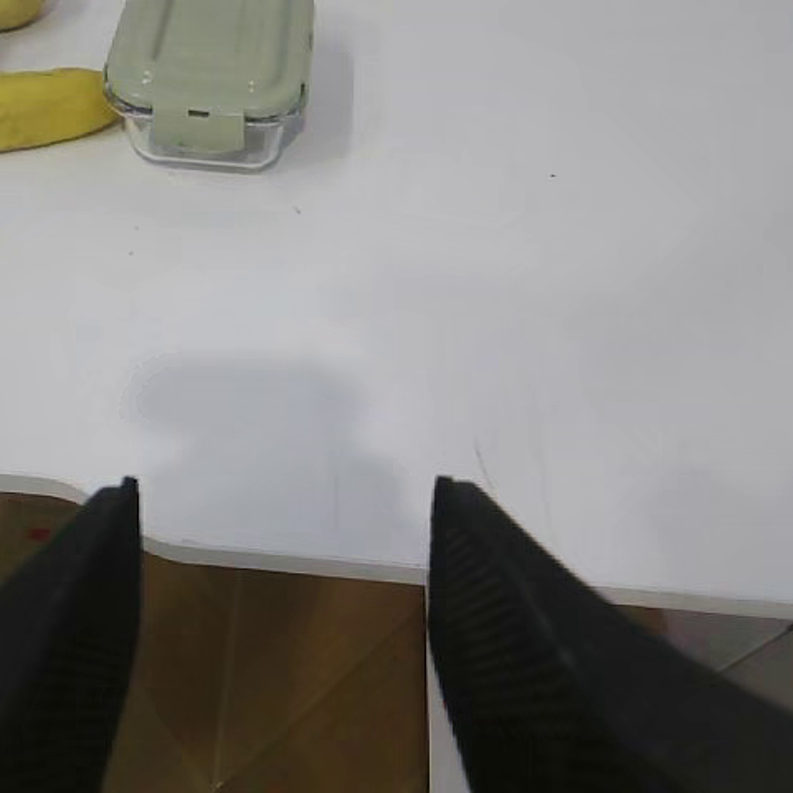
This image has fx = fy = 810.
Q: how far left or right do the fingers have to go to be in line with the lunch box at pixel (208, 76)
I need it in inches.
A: 1.2 in to the left
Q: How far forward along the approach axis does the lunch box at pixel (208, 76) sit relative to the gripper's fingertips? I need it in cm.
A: 34.1 cm
